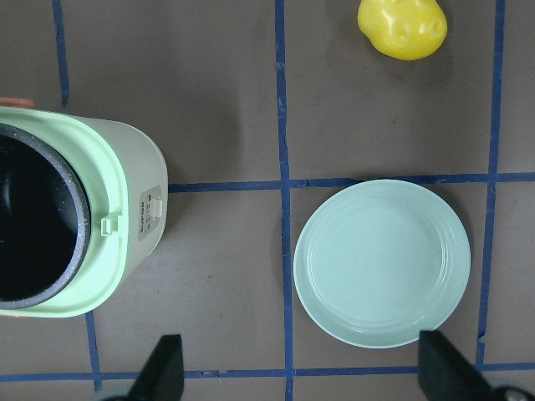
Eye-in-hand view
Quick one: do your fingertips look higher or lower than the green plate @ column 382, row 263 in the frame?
Lower
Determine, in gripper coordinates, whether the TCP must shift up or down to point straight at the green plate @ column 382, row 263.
Down
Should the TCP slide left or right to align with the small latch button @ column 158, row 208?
Left
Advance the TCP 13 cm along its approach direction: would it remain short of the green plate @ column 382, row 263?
Yes
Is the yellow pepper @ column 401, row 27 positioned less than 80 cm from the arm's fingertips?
Yes
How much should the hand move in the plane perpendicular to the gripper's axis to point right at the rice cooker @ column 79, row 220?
Left 14.5 cm and up 3.4 cm
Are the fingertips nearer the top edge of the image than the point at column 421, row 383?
Yes
